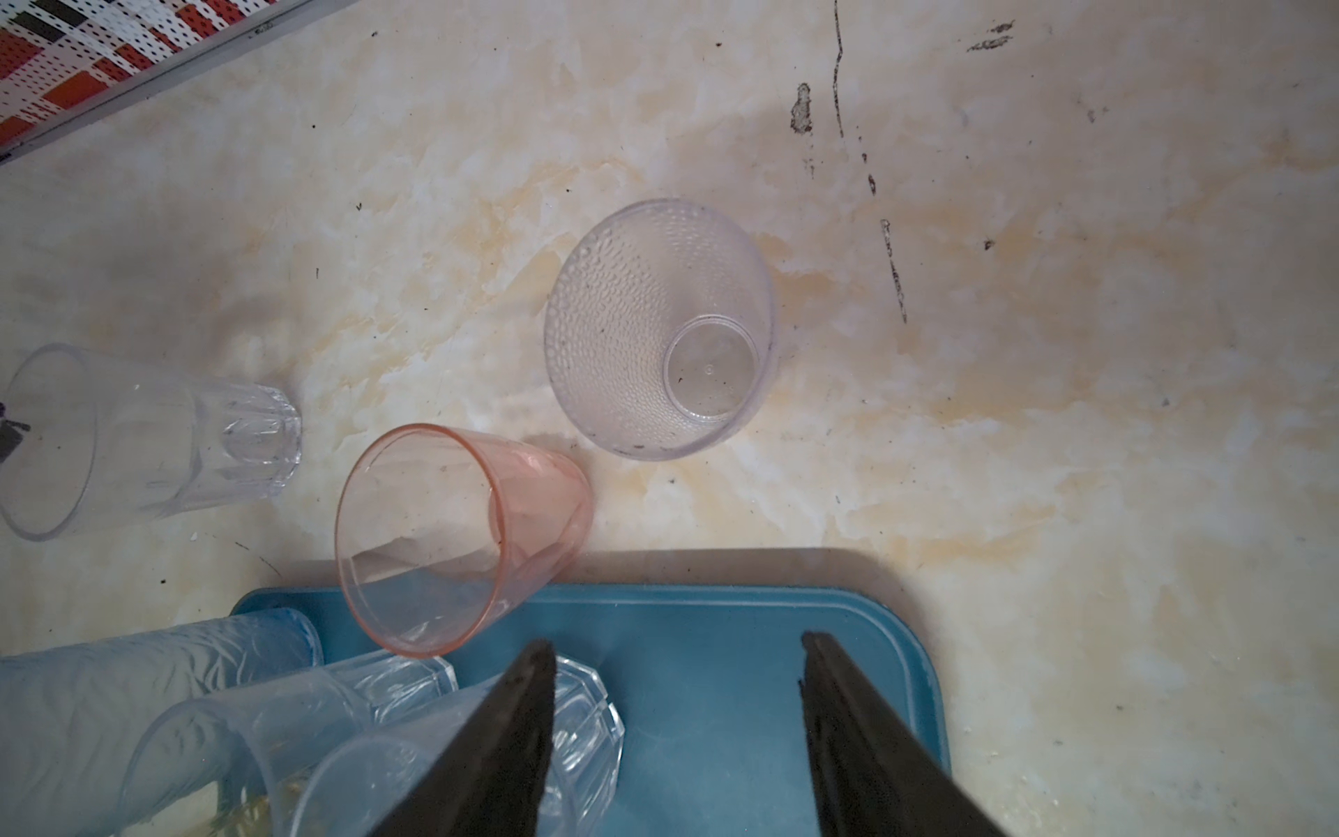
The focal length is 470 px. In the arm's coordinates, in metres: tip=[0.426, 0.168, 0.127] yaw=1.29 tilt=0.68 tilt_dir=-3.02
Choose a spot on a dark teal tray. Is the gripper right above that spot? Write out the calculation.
Dark teal tray: pixel (694, 655)
Where the gripper would land: (752, 585)
Error right in the picture ≈ -0.027 m
Error up in the picture ≈ -0.031 m
Picture right, in the arm's axes = (cos(yaw), sin(yaw)) = (cos(1.29), sin(1.29)) = (0.277, 0.961)
Picture up, in the arm's axes = (-sin(yaw), cos(yaw)) = (-0.961, 0.277)
Move = error right × picture right + error up × picture up = -0.027 × (0.277, 0.961) + (-0.031) × (-0.961, 0.277) = (0.022, -0.035) m
New position = tip + move = (0.426, 0.168) + (0.022, -0.035) = (0.448, 0.133) m
Length of the move = √(0.022² + (-0.035)²) = 0.041 m
Lined up (within 0.02 m)? 0.041 ≥ 0.02, so no
